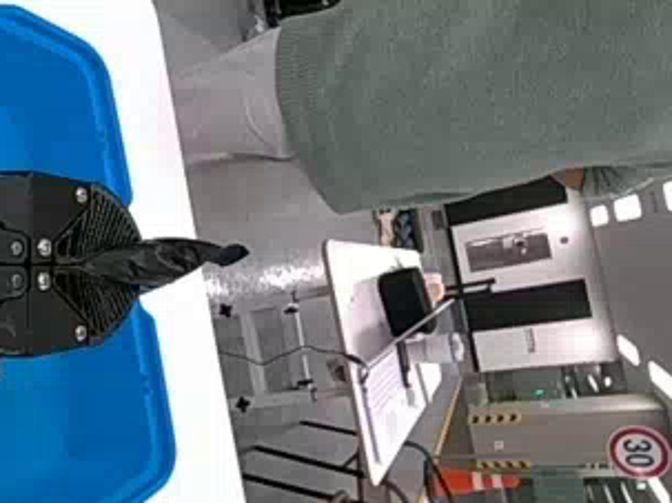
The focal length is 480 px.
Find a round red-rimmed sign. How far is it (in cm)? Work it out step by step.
Pixel: (637, 446)
Edge pixels: (639, 426), (639, 477)
Size in pixels = 477 - 426 = 51 px
Physical size ≈ 44.5 cm
Depth = focal length * physical size / size in pixels = 480 * 44.5 / 51 = 418.8 cm
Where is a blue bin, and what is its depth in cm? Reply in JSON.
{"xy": [43, 455], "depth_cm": 32.8}
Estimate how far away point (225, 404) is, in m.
0.544
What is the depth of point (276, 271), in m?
2.522
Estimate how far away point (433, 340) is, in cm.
154.2
